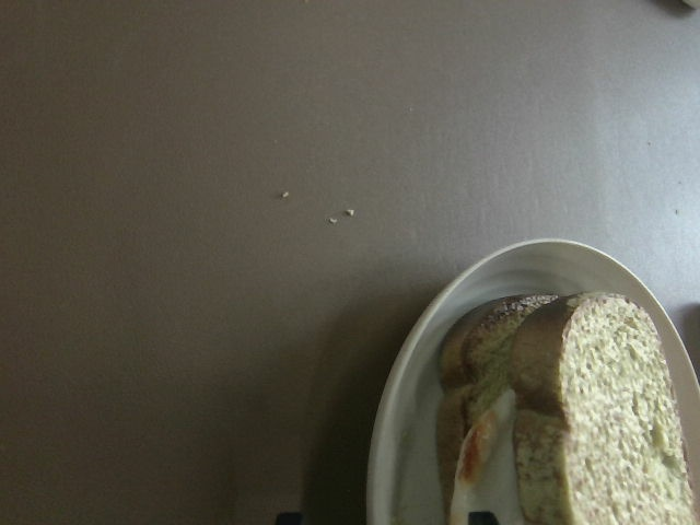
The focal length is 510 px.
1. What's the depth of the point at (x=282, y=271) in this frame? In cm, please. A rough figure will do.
19
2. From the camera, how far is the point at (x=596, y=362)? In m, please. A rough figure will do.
0.18
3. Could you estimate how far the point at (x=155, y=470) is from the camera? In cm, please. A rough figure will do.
16
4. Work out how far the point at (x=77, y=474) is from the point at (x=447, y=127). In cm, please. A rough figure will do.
20
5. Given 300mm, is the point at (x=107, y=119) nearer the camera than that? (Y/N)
Y
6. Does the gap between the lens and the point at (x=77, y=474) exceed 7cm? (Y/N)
Y
